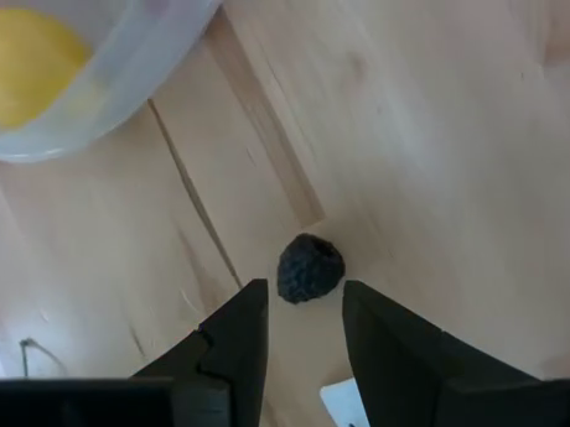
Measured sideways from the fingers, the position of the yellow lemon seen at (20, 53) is 0.099 metres to the left.
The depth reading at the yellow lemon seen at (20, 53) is 0.141 metres.
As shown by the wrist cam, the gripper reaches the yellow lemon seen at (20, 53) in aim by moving up.
